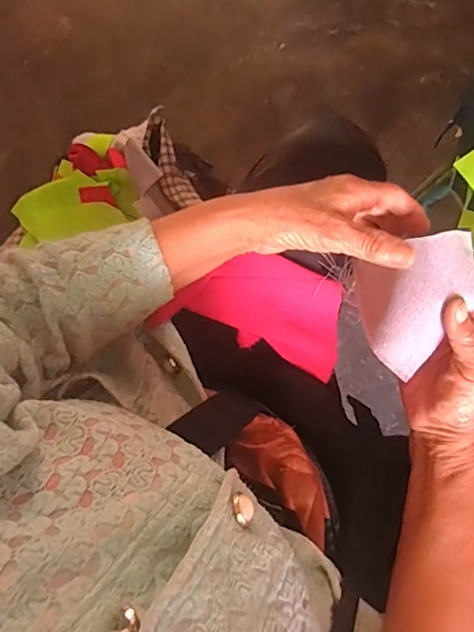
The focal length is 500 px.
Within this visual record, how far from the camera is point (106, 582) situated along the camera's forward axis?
0.212 m

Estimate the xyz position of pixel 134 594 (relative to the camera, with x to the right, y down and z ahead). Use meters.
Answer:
(-0.041, 0.112, 0.218)

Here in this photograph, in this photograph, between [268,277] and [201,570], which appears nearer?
[201,570]

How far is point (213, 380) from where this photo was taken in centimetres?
47.0

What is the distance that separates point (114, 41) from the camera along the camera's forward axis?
0.932m

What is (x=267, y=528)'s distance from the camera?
0.919ft

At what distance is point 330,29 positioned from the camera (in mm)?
890

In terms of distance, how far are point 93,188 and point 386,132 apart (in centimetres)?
52.7

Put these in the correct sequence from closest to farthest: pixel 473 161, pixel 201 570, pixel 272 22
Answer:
pixel 201 570 → pixel 473 161 → pixel 272 22

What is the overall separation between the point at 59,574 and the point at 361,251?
24.6cm

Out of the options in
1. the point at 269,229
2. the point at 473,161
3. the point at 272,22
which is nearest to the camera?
the point at 269,229

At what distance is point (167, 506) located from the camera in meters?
0.254

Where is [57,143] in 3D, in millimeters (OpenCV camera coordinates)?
(-332, -322, 928)

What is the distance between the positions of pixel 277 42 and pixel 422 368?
74.9 centimetres

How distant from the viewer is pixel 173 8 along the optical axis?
36.30 inches

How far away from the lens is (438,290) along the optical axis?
13.92 inches

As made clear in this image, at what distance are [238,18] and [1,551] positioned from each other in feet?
3.184

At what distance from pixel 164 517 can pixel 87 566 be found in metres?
0.046

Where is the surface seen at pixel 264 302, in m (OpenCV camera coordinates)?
(0.024, -0.013, 0.433)

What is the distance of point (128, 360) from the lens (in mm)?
406

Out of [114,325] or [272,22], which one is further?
[272,22]

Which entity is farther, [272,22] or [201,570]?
[272,22]

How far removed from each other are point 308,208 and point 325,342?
0.161m
